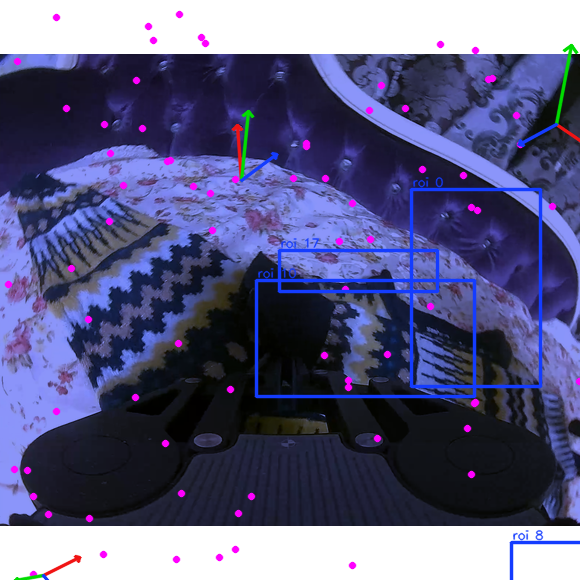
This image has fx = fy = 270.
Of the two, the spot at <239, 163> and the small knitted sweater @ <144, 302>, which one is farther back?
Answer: the spot at <239, 163>
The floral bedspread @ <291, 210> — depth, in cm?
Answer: ~29.7 centimetres
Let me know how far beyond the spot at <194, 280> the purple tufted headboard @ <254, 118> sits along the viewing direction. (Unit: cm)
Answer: ~21.1 centimetres
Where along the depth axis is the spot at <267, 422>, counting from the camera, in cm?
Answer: ~13.1 centimetres
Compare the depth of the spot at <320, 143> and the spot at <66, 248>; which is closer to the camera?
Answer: the spot at <66, 248>
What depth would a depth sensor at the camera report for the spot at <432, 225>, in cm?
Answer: ~40.2 centimetres
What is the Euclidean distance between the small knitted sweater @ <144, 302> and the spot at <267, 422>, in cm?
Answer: ~9.8 centimetres
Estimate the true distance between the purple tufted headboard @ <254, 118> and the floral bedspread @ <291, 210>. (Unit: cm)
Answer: ~21.2 centimetres
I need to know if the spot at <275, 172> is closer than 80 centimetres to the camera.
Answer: yes
